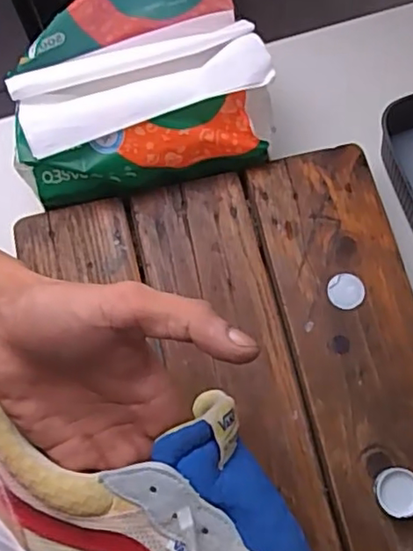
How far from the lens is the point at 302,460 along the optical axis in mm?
415

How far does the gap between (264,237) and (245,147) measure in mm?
71

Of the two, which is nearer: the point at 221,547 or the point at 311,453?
the point at 221,547

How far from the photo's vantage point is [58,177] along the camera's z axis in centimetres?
45.3

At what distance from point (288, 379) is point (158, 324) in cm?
19.0

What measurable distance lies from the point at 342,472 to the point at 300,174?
22.7cm

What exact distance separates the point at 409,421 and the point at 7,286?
289 millimetres

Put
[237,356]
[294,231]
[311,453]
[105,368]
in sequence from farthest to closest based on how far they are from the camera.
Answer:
1. [294,231]
2. [311,453]
3. [105,368]
4. [237,356]

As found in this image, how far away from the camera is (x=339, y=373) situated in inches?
17.12

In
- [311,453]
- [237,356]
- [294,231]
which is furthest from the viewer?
[294,231]

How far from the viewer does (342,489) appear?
1.344ft

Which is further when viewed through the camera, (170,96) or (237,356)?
(170,96)

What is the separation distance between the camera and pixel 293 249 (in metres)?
0.462

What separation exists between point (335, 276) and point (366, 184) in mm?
84

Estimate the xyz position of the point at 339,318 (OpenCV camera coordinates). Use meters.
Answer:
(0.099, 0.031, 0.445)

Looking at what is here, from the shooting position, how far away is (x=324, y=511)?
0.406 meters

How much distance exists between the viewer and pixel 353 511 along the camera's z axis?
1.334 feet

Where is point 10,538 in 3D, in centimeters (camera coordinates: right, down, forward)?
(-10.3, 13.7, 31.4)

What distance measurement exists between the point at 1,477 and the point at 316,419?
0.214 meters

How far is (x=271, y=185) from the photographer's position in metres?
0.478

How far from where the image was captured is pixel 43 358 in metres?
0.296

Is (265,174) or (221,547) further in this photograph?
(265,174)

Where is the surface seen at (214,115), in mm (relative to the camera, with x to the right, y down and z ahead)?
(6, -119, 442)
